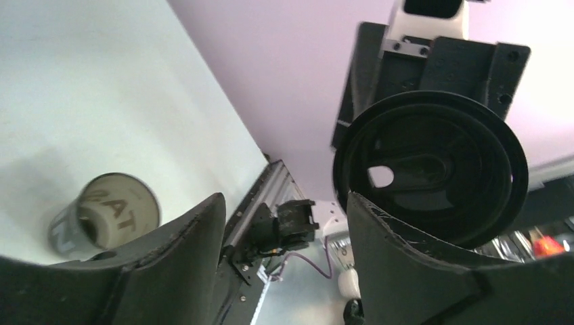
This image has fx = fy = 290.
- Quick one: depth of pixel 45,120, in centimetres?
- Approx. 36 cm.
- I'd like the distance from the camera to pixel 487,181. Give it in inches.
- Approx. 5 in.
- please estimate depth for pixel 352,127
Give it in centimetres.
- Approx. 15 cm.
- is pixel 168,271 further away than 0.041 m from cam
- Yes.
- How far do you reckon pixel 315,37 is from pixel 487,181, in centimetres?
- Approx. 66 cm.
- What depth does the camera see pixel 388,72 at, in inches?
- Approx. 9 in.
